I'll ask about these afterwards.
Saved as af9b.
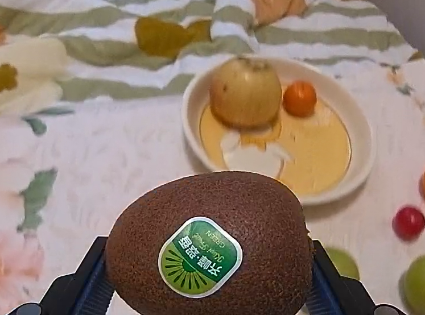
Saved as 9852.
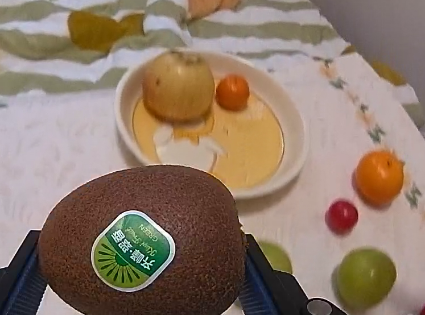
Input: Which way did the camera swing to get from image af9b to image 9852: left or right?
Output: right
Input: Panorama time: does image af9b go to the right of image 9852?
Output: no
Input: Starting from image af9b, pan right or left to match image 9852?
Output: right
